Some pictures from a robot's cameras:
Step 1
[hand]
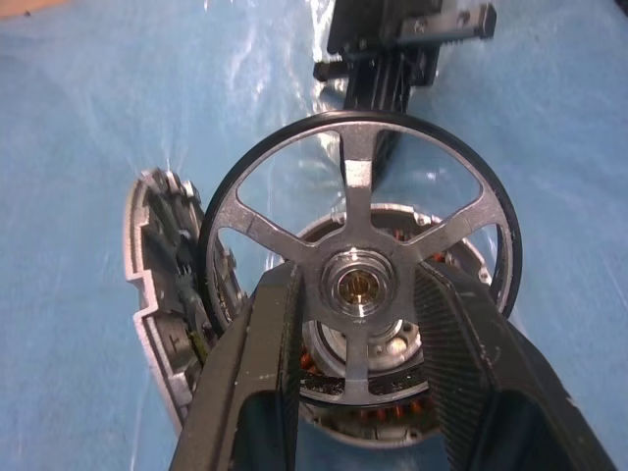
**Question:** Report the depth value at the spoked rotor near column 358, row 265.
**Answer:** The spoked rotor near column 358, row 265 sits about 9.3 centimeters away.

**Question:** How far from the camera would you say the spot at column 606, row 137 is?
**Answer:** About 19.2 centimeters.

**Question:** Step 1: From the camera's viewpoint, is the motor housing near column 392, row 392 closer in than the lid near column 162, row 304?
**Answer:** No.

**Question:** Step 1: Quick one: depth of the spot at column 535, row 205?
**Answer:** 18.5 centimeters from the camera.

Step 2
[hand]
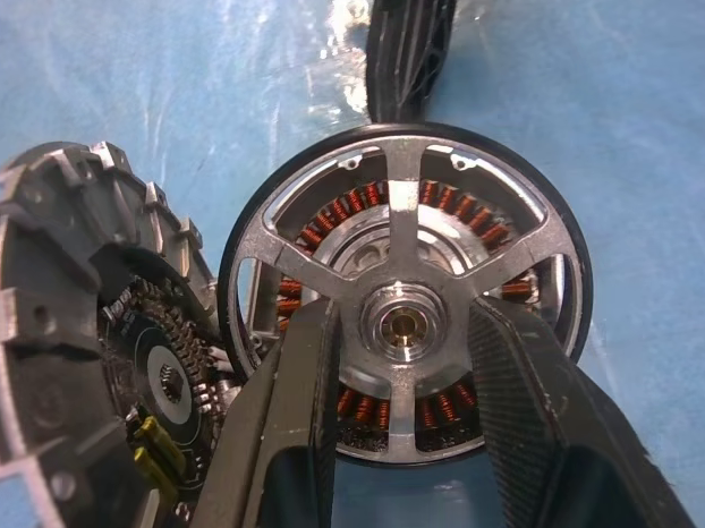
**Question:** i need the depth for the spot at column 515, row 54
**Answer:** I'd say 19.4 centimeters.

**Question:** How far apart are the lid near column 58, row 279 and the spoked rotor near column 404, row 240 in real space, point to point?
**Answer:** I'd say 6.4 centimeters.

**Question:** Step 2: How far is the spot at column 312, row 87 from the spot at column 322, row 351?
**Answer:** I'd say 17.1 centimeters.

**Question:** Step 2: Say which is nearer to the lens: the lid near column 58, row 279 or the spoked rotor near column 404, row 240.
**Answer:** It's the lid.

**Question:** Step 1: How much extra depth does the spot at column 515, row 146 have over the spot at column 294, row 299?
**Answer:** Around 12.6 centimeters, I think.

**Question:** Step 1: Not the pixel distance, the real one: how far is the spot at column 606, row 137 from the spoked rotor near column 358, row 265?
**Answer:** Straight line: 17.8 centimeters.

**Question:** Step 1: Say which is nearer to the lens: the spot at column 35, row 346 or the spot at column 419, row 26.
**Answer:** The spot at column 419, row 26.

